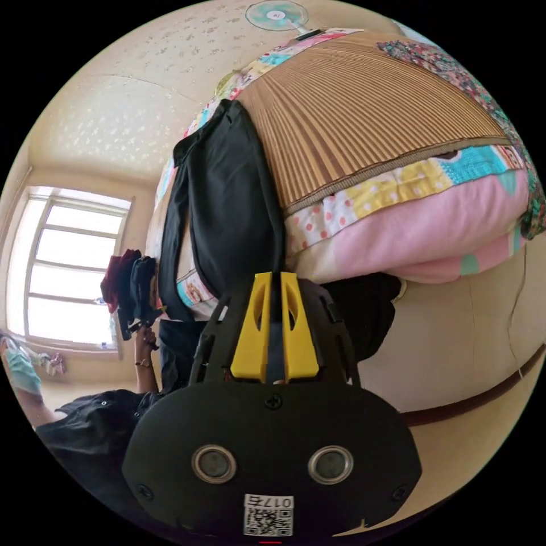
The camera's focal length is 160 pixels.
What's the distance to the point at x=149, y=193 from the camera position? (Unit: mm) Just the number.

1926

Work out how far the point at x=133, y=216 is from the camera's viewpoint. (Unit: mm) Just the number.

1771

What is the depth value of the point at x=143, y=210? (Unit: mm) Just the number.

1864

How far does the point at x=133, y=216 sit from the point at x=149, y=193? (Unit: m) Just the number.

0.49

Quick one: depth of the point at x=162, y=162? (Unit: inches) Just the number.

64

